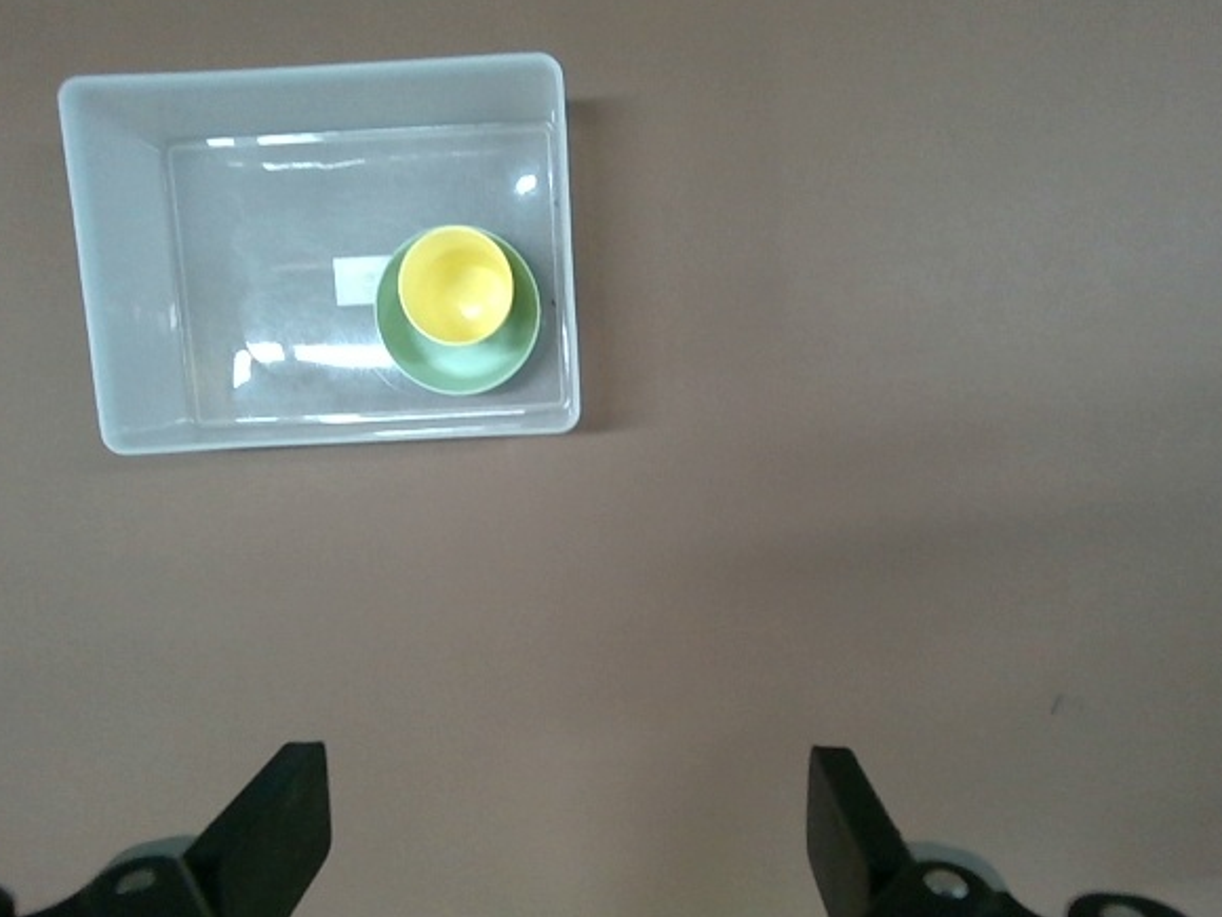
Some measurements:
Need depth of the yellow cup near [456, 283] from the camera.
~57.2 cm
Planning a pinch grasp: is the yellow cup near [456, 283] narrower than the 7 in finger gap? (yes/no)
Yes
